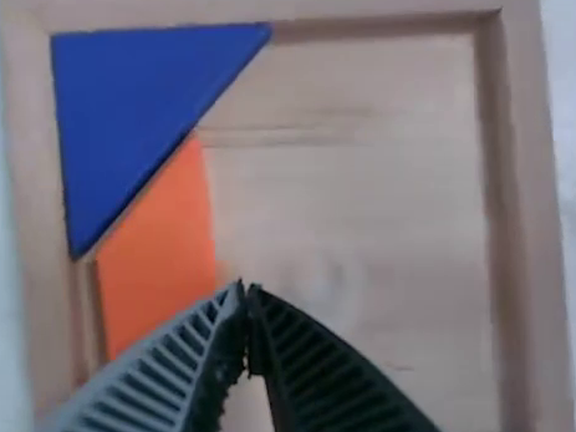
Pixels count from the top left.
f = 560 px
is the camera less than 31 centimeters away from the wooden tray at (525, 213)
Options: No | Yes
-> Yes
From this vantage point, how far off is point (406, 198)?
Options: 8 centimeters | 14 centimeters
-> 14 centimeters
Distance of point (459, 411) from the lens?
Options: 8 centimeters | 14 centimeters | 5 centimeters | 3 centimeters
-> 14 centimeters
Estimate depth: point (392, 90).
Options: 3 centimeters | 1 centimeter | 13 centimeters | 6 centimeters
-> 13 centimeters
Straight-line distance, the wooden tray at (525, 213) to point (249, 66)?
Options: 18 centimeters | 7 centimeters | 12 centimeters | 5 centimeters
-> 7 centimeters
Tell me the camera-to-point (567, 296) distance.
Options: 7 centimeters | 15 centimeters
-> 15 centimeters
